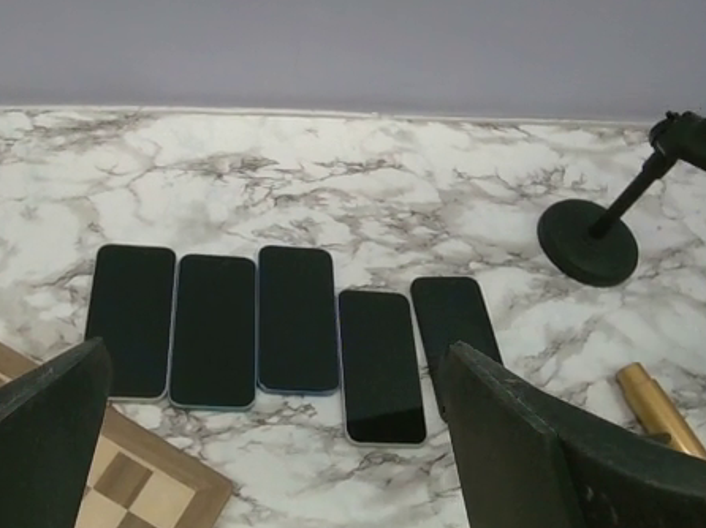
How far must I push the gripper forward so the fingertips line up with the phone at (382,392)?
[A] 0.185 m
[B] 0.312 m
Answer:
A
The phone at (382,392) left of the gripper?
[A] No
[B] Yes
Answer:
A
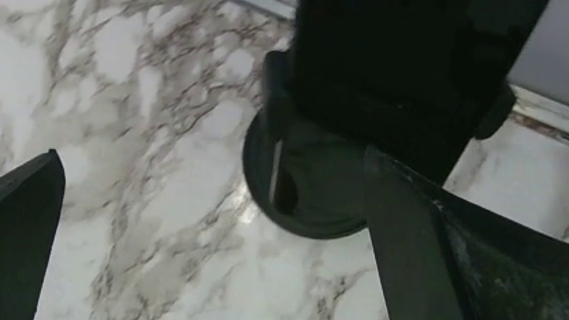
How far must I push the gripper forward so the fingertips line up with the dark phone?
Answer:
0.033 m
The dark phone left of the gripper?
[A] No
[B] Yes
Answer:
A
